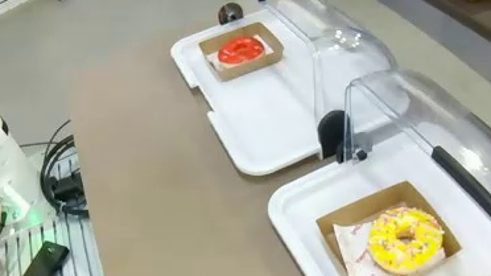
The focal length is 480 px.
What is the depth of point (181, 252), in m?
0.66
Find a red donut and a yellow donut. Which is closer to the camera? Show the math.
Red donut: at (243, 49), depth ≈ 91.7 cm
Yellow donut: at (404, 239), depth ≈ 56.8 cm
Depths: 56.8 < 91.7
Closer to the camera: yellow donut
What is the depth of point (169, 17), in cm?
308.9
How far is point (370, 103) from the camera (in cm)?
56.2
